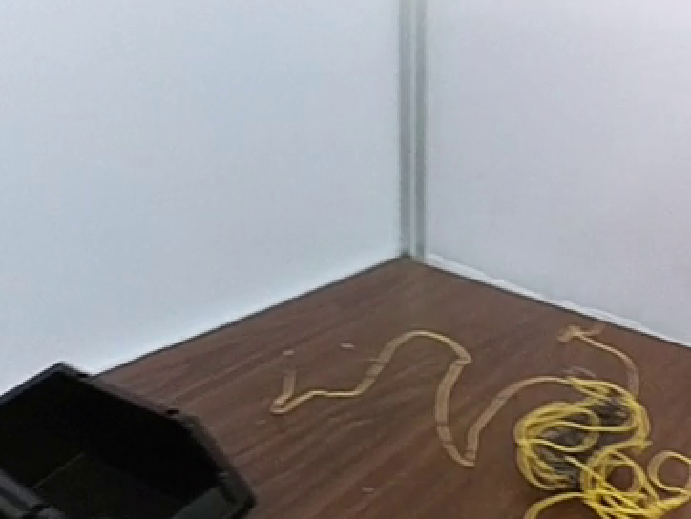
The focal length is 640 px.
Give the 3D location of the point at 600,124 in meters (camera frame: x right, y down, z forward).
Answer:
(0.277, -0.147, 0.653)

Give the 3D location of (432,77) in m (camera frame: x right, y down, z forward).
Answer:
(0.112, -0.239, 0.814)

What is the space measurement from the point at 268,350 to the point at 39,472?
0.261 meters

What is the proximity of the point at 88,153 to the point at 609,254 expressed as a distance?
1.846 ft

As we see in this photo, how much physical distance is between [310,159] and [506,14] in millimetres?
291

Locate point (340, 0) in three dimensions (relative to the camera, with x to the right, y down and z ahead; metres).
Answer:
(-0.010, -0.307, 0.725)

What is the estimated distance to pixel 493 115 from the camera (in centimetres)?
75.7

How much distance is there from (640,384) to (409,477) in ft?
0.782

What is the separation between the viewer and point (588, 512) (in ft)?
1.273

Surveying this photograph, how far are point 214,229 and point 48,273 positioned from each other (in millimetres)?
190

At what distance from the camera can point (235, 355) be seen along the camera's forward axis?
623 millimetres

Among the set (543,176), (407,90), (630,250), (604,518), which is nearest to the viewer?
(604,518)

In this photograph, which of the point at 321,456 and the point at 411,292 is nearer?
the point at 321,456

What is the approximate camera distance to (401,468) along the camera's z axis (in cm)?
45.2

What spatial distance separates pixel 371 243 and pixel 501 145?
0.218 meters

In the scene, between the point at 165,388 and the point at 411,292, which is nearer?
the point at 165,388

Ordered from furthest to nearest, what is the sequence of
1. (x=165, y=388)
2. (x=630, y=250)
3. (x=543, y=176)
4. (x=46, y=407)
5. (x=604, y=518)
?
(x=543, y=176), (x=630, y=250), (x=165, y=388), (x=46, y=407), (x=604, y=518)

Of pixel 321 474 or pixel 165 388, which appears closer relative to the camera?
pixel 321 474

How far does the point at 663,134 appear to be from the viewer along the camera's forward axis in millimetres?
600

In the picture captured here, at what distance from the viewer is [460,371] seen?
0.577m

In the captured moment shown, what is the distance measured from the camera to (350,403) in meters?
0.536

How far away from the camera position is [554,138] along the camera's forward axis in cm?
70.1

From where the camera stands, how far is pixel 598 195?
0.677 meters
